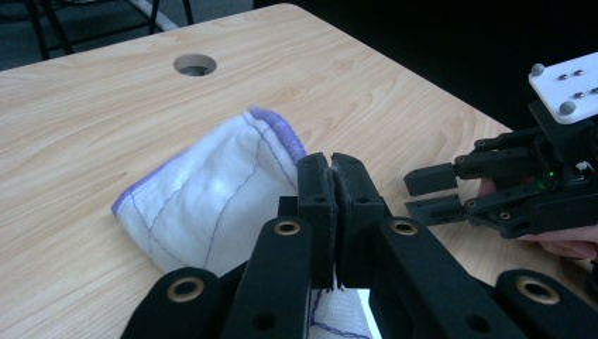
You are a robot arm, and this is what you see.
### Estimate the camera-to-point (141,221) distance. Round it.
20 cm

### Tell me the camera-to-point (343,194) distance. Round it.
9 cm

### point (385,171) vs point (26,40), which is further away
point (26,40)

